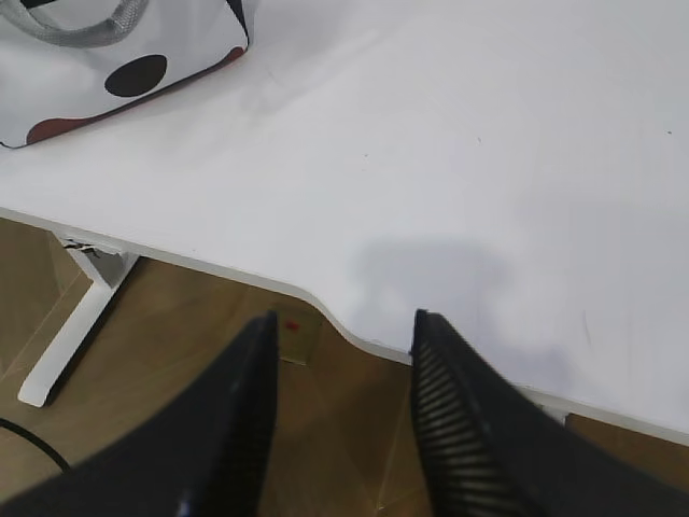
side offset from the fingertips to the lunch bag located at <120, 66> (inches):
left 6.7
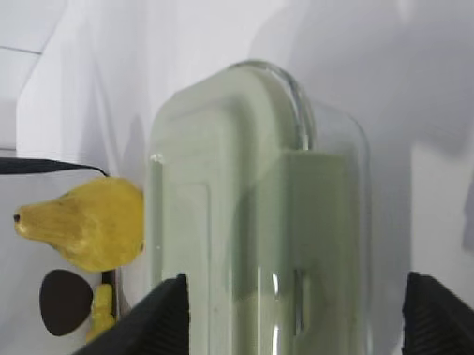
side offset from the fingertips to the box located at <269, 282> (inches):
left 0.3
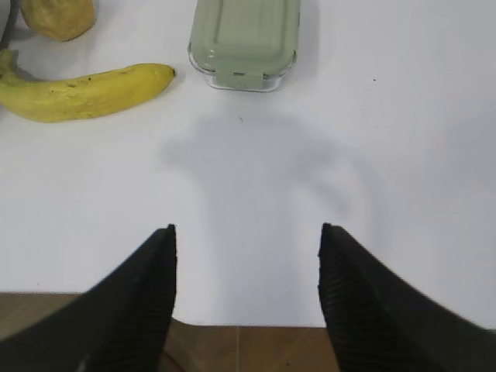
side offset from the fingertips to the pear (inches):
left 7.5
